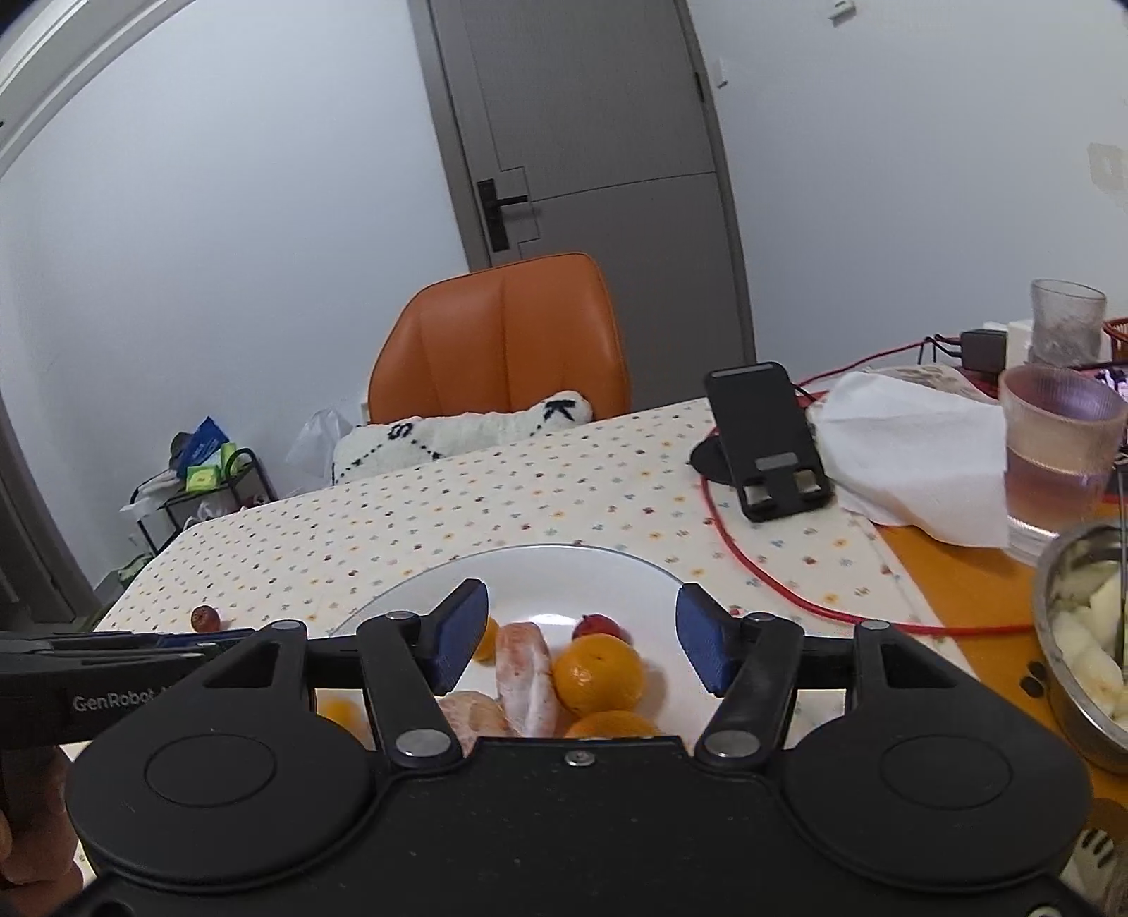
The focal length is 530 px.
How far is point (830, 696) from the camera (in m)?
0.19
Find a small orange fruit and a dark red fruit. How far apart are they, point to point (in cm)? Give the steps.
Small orange fruit: at (597, 673), depth ≈ 20.2 cm
Dark red fruit: at (593, 622), depth ≈ 24.3 cm
Difference in the image plane ≈ 1.0 cm
Depth difference = 24.3 − 20.2 = 4.1 cm
Distance = √(difference in the image plane² + depth difference²) = √(1.0² + 4.1²) = 4.2 cm
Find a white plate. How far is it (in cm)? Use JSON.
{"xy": [542, 584], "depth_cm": 27.8}
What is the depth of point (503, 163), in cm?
144.3
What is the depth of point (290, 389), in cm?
169.1
